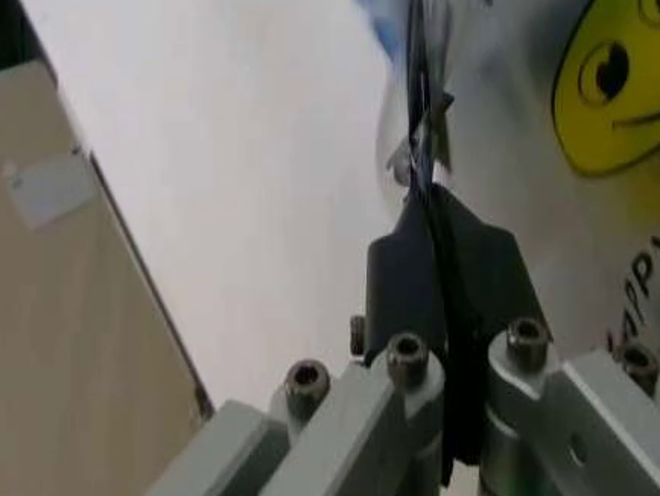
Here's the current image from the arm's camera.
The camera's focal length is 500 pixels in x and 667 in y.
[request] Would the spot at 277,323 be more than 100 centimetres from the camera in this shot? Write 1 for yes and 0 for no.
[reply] 0
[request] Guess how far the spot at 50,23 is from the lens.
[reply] Roughly 85.4 centimetres.
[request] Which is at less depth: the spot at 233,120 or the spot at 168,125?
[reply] The spot at 233,120.
